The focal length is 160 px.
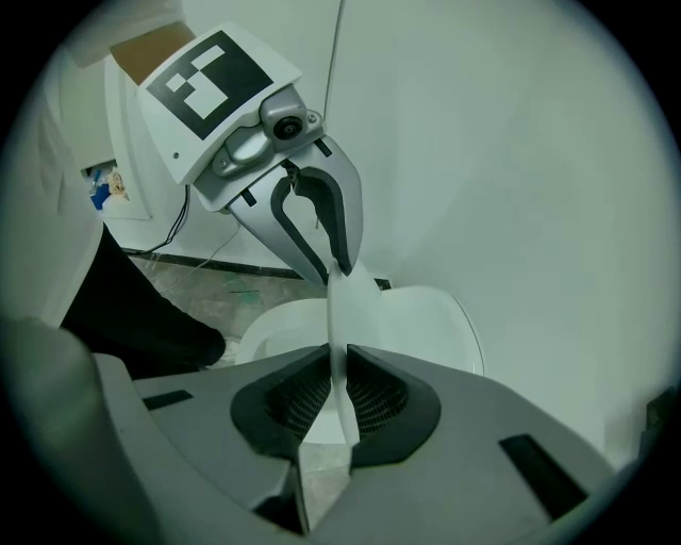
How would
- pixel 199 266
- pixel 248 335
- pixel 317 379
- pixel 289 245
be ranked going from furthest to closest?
pixel 199 266, pixel 248 335, pixel 289 245, pixel 317 379

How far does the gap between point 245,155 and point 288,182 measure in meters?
0.036

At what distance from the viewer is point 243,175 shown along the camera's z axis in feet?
0.286

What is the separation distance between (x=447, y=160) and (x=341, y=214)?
0.710 m

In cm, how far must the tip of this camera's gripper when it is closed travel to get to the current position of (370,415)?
5.2

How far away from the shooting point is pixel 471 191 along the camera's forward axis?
1.920 ft

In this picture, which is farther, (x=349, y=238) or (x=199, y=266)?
(x=199, y=266)

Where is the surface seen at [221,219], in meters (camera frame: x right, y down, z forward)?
(-0.547, -0.225, 0.620)

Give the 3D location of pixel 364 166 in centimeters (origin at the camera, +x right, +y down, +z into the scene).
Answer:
(8.6, -38.6, 54.3)

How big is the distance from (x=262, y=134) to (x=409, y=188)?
69.7cm

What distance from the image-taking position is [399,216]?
0.738 meters

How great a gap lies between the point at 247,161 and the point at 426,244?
0.950 metres

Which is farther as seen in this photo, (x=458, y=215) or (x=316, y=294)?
(x=316, y=294)

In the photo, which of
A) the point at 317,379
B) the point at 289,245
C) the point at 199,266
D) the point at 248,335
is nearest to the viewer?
the point at 317,379

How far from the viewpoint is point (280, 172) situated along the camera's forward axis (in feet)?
0.318

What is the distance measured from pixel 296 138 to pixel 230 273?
100.8cm

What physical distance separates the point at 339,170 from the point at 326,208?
3.4cm

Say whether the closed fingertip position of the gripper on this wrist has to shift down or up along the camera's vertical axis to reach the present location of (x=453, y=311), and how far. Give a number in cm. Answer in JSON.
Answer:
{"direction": "down", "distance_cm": 6.3}

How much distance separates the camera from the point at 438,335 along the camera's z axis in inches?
15.31

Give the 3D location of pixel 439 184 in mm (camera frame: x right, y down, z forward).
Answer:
(439, -376, 604)

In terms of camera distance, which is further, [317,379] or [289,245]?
[289,245]

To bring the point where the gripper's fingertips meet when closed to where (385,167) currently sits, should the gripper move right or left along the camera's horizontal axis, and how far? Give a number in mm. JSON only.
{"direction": "right", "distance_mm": 177}

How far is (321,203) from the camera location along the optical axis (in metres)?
0.139

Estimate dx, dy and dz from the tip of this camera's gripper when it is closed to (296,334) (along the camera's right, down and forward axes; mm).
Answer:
(-115, 124, 300)

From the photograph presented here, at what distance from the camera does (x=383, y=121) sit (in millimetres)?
414

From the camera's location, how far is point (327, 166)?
0.346ft

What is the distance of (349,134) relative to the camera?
0.448m
